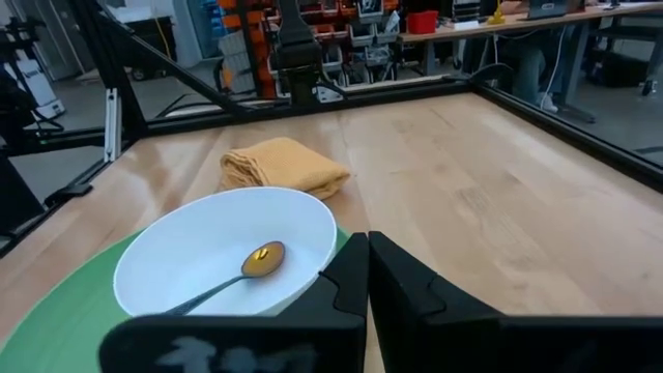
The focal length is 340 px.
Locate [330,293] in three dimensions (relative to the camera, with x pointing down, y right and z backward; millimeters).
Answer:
(21, -1, -65)

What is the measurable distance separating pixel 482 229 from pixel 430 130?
276mm

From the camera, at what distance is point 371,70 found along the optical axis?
2.314 meters

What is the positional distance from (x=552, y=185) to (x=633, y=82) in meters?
3.729

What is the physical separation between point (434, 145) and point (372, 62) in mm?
1937

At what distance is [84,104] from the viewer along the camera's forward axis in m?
3.949

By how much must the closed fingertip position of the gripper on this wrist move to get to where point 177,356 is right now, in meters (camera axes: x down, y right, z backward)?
(0.000, -0.027, 0.074)

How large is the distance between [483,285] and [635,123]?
300.7cm

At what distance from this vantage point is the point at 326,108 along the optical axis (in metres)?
0.715

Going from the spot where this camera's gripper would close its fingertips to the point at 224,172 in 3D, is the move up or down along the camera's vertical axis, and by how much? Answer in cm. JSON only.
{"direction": "up", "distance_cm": 3.7}

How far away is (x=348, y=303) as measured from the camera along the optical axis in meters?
0.061

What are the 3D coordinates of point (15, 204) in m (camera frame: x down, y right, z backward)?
(0.104, -1.906, -1.967)

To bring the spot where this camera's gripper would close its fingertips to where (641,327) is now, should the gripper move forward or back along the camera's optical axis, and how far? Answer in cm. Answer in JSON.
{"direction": "back", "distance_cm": 7.5}

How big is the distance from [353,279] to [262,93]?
2.628 meters

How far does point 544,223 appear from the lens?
12.57 inches

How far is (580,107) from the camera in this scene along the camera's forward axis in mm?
2784

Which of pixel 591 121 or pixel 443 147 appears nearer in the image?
pixel 443 147

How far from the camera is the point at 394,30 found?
2.106m

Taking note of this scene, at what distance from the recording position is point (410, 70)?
10.134ft

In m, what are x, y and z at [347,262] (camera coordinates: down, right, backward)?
(0.018, 0.003, -0.080)

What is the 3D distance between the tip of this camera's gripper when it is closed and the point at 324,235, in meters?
0.144

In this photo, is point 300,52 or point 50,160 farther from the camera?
point 50,160

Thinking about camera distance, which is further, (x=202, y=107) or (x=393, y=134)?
(x=202, y=107)

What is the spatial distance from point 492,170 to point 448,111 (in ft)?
0.812

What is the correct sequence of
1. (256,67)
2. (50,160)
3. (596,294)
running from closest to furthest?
(596,294) < (256,67) < (50,160)

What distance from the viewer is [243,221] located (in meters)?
0.290

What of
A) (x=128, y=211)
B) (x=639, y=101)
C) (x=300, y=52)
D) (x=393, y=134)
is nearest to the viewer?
(x=128, y=211)
